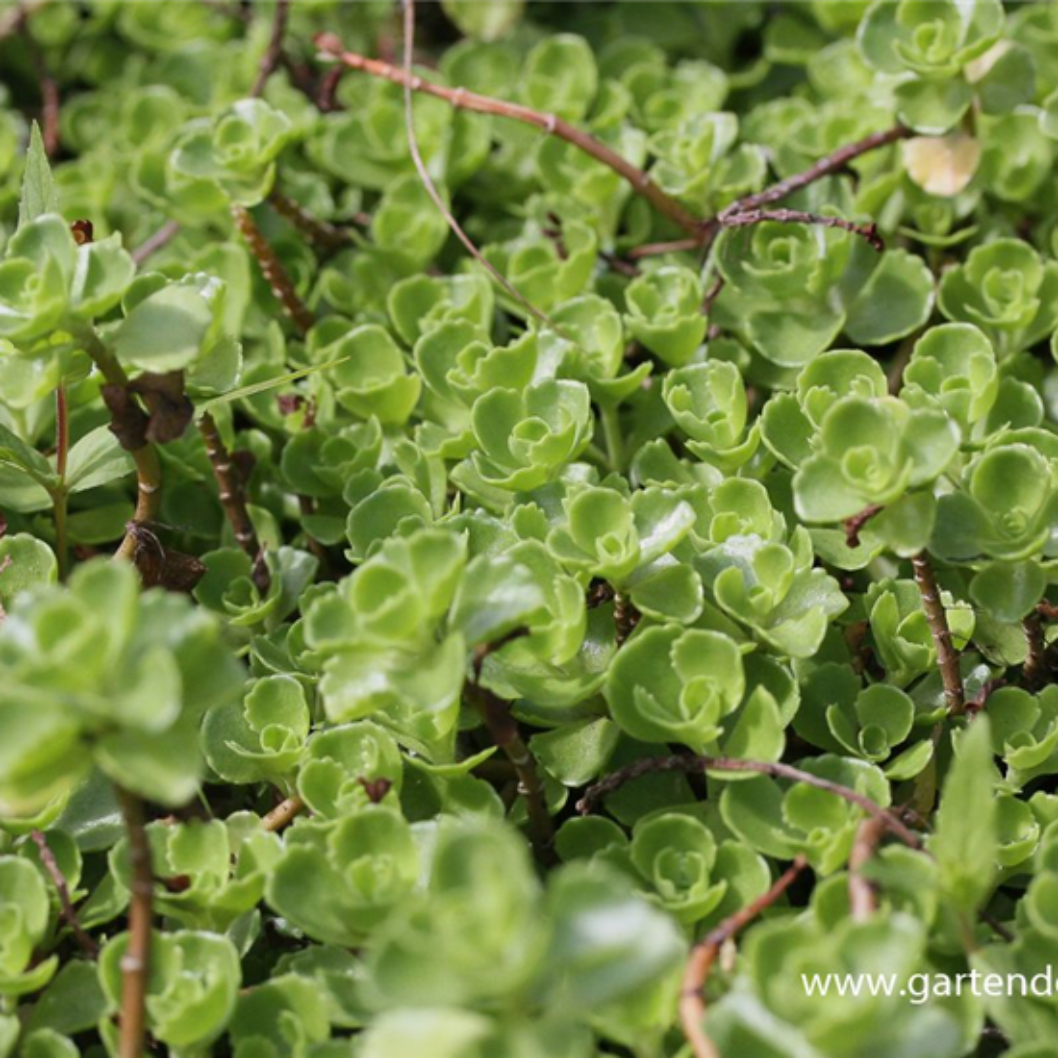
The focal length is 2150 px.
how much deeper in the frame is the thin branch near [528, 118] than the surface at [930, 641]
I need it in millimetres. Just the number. 70
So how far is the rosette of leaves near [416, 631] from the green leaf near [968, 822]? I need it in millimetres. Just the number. 66
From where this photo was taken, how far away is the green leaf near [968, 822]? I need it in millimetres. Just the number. 240
